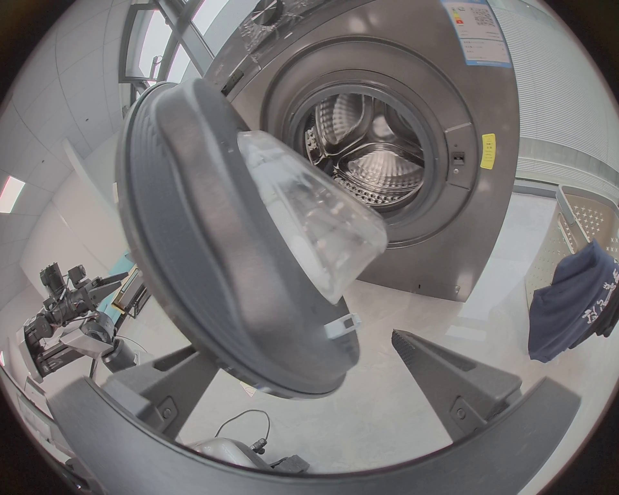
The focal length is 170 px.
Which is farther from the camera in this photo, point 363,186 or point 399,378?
point 363,186

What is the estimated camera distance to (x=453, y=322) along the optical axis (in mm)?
395

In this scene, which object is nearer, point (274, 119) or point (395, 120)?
point (274, 119)

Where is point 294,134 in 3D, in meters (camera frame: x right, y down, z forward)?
(-0.033, -0.240, 0.317)

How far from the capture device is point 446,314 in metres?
0.424

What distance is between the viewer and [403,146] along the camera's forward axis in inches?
17.54

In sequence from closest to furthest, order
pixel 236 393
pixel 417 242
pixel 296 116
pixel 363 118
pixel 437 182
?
pixel 437 182 → pixel 296 116 → pixel 417 242 → pixel 363 118 → pixel 236 393

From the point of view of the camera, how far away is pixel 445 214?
267mm

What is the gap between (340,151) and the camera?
1.933 ft

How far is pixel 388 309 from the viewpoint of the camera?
53.5cm

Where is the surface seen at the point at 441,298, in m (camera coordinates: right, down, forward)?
(0.430, 0.167, 0.448)

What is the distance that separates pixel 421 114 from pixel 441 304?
0.546m

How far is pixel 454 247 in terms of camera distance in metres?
0.300

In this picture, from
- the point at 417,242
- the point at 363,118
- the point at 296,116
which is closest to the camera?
the point at 296,116

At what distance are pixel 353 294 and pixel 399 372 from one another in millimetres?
328

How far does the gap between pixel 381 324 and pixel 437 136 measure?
21.25 inches

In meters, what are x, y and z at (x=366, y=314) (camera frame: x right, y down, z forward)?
(0.200, 0.241, 0.559)

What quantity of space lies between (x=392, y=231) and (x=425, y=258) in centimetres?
11.3

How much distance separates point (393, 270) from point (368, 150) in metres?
0.420

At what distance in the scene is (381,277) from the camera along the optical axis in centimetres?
55.0

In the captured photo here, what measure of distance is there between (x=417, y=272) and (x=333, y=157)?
1.704 ft

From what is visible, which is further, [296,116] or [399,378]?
[399,378]

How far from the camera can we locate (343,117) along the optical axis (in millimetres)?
491
